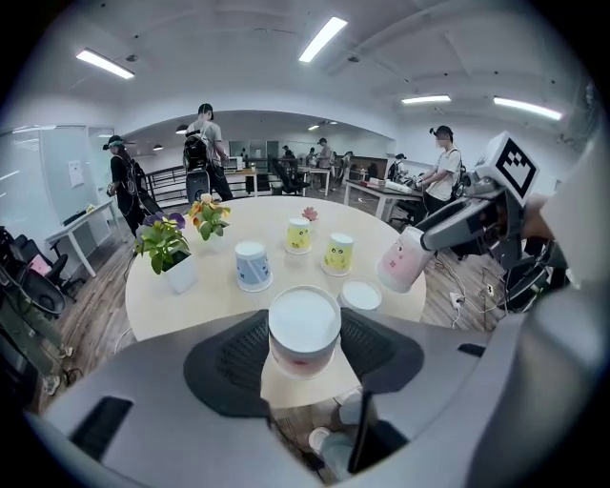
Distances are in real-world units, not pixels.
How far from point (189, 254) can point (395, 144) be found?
6.104m

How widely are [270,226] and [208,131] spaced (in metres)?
1.631

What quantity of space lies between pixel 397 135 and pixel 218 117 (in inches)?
224.56

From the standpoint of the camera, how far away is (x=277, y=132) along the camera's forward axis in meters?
3.880

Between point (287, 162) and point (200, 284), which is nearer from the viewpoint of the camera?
point (200, 284)

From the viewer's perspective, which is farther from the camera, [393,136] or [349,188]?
[393,136]

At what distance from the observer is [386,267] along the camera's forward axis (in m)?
0.194

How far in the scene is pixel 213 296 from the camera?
23.9cm

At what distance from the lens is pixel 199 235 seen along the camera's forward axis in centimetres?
42.8

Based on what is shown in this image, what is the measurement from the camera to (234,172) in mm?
2301

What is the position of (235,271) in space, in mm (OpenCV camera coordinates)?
(-153, 69, 307)

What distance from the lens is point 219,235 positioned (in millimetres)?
314

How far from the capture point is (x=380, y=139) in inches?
165.48

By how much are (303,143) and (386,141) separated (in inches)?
122.17

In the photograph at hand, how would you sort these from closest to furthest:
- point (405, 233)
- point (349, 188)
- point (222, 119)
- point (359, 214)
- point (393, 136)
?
1. point (405, 233)
2. point (359, 214)
3. point (349, 188)
4. point (222, 119)
5. point (393, 136)

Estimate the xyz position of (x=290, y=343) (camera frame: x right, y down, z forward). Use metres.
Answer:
(-0.008, 0.062, 0.076)

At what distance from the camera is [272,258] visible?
35.7cm

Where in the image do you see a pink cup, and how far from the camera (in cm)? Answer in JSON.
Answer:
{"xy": [304, 326], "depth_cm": 8.5}
